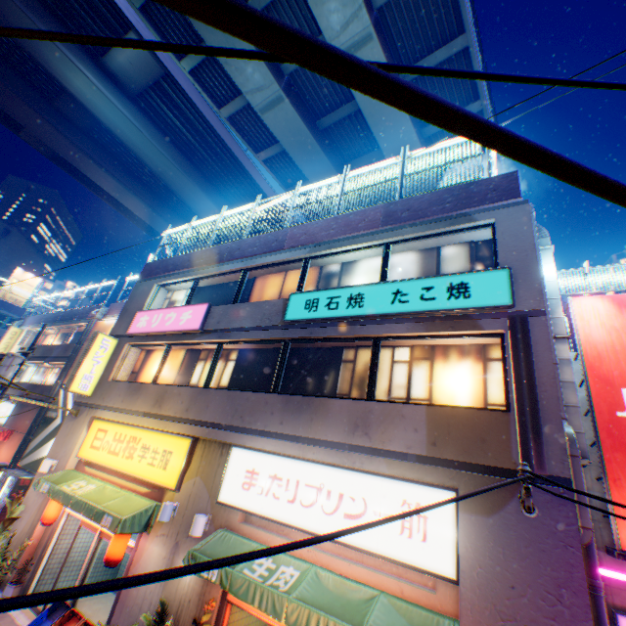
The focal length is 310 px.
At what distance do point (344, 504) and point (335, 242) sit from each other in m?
7.13

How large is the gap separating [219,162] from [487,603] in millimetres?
28931

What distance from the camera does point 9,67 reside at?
21.7m

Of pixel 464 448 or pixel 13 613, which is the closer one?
pixel 464 448

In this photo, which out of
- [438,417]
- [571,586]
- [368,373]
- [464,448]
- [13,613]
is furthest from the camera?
[13,613]

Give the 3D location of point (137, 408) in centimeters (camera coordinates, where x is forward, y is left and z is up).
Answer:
(1082, 607, -330)

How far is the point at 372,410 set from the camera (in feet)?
22.5

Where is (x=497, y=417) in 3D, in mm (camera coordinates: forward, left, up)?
(5676, -3343, -1889)

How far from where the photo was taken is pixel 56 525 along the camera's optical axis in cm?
1039

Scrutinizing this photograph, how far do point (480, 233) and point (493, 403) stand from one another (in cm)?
434

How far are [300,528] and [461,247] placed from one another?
776 centimetres

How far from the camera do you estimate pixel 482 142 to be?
573 mm

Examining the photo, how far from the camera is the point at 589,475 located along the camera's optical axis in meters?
6.43

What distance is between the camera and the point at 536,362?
579 centimetres

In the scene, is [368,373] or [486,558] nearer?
[486,558]

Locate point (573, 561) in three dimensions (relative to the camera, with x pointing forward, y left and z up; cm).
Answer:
(443, -369, -352)

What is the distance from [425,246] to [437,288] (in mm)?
2056

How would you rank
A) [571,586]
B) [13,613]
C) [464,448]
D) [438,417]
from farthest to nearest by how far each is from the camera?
[13,613]
[438,417]
[464,448]
[571,586]

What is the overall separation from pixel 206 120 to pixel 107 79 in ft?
21.3

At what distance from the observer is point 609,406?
620 cm

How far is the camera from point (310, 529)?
21.0 ft

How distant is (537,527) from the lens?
4762mm

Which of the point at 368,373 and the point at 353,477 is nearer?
the point at 353,477
